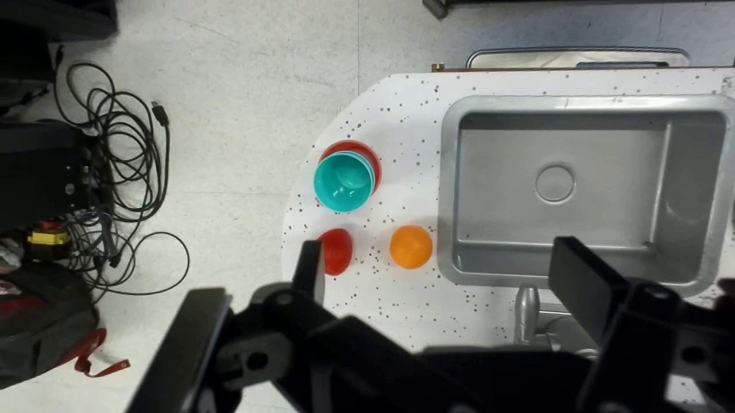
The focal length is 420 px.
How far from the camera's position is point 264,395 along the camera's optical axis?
116.1 cm

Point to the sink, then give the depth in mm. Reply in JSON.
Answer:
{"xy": [449, 189], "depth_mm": 409}

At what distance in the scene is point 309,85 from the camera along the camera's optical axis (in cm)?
95.9

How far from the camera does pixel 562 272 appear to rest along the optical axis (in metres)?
0.152

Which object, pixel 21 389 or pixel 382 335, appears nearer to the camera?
pixel 382 335

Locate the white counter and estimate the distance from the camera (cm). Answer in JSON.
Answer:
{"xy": [402, 118], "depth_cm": 40.5}

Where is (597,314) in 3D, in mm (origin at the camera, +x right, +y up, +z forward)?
(72, -34, 131)

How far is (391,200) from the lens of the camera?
42.3cm

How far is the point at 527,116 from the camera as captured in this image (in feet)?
1.314

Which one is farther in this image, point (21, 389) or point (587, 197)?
point (21, 389)

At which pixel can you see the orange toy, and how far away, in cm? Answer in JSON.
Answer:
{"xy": [411, 247], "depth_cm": 39.3}

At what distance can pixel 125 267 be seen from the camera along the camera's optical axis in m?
1.146

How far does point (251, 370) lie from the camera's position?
11.3 centimetres

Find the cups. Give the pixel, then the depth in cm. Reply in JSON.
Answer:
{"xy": [343, 182], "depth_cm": 35.0}

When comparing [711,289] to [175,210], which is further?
[175,210]

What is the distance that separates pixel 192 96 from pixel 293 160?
288 mm

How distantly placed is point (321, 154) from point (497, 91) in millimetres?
177

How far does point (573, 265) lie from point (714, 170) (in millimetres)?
340

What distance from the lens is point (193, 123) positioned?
1024mm

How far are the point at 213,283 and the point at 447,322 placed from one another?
0.841 meters

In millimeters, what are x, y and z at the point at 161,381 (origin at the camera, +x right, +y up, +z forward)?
(-41, -35, 84)

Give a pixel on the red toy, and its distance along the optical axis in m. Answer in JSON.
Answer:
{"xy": [339, 252], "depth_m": 0.415}

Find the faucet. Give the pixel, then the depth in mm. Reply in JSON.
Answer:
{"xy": [527, 315], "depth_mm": 369}
